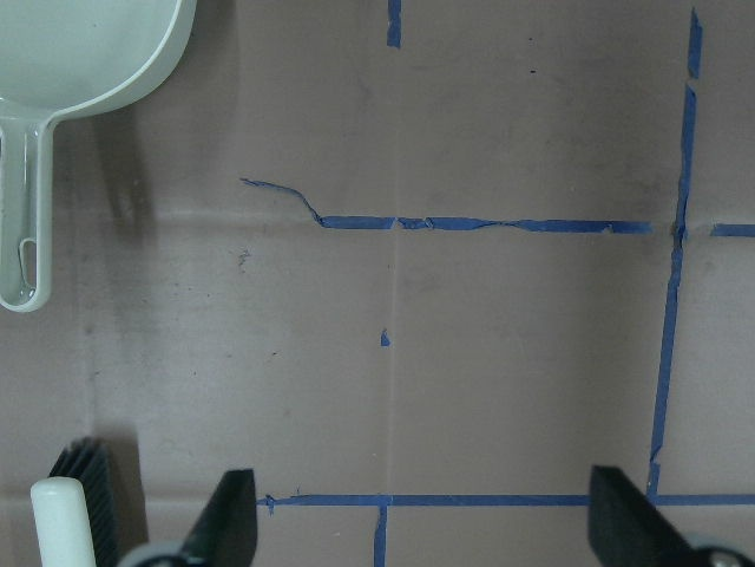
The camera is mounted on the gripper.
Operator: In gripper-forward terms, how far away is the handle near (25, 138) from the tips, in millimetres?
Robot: The handle near (25, 138): 220 millimetres.
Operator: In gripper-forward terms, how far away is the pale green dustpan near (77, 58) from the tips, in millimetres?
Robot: The pale green dustpan near (77, 58): 278 millimetres.
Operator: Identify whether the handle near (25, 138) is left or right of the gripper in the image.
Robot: Going by the photo, left.
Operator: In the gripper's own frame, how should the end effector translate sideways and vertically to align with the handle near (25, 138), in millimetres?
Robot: It's 250 millimetres left and 131 millimetres up in the gripper's frame.
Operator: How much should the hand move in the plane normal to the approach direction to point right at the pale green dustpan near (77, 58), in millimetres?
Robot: Move 243 millimetres left and 199 millimetres up.
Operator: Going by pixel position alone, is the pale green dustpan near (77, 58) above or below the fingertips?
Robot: In the picture, the pale green dustpan near (77, 58) is above the fingertips.
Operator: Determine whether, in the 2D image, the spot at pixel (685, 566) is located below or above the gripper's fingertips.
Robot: The spot at pixel (685, 566) appears below the gripper's fingertips in the 2D image.
